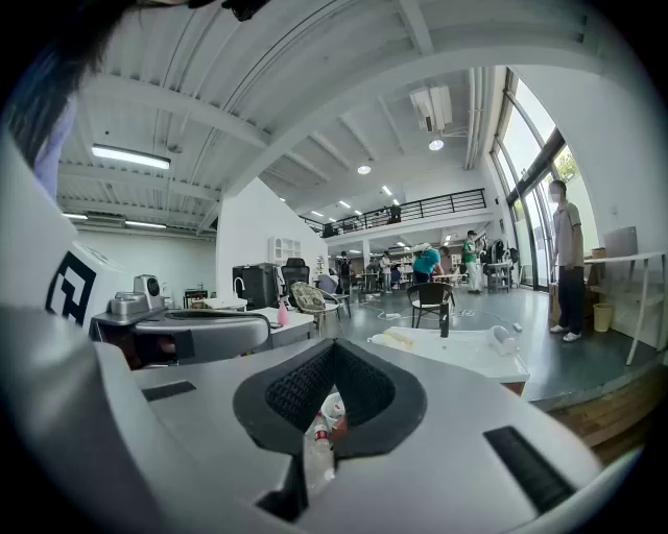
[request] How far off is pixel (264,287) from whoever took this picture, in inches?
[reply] I'd say 101.2 inches.
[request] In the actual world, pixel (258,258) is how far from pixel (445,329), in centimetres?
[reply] About 379.5 centimetres apart.
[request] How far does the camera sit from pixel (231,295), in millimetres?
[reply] It's roughly 2512 millimetres from the lens.
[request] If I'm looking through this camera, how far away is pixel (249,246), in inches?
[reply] 131.2 inches.
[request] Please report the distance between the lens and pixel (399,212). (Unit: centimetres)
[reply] Maybe 588.5 centimetres.
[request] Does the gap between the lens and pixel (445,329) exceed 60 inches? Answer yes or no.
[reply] No.
